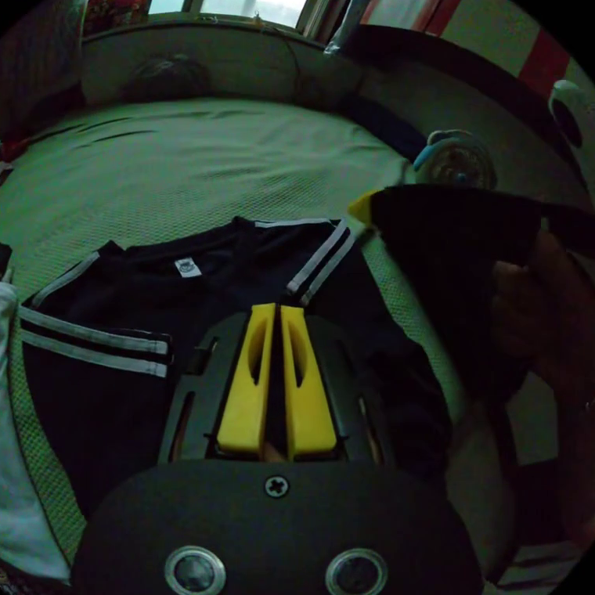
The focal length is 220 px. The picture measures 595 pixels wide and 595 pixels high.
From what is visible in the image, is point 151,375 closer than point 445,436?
Yes

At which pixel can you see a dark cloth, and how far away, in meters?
[450, 252], 0.364 meters

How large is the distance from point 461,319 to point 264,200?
466 mm

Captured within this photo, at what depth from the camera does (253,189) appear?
461mm

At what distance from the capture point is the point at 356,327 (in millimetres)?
349

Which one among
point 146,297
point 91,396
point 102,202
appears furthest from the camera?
point 102,202

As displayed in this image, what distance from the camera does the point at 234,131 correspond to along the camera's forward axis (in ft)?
2.199

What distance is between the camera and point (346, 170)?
68.2 centimetres

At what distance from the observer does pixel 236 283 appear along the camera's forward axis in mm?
320

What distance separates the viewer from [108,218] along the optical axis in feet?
0.993

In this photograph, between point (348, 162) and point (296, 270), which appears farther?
point (348, 162)

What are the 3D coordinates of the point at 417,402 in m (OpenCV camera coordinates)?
(0.207, 0.171, 0.312)

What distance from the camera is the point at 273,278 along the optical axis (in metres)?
0.343

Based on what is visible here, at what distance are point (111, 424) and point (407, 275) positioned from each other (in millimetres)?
582

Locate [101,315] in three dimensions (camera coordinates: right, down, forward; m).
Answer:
(-0.255, 0.017, 0.213)

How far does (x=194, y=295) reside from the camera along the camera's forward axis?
0.286 meters

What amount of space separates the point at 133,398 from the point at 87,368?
74 millimetres

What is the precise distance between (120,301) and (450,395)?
0.592 m
